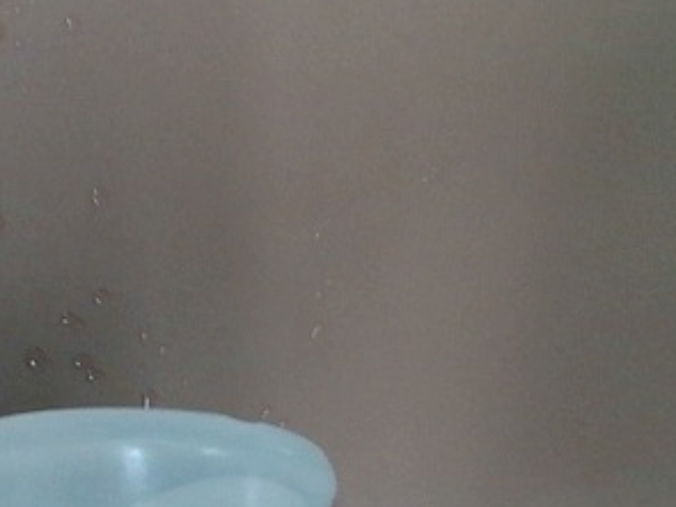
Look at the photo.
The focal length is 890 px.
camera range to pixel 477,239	48.4 cm
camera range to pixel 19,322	36.2 cm
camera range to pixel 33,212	34.9 cm
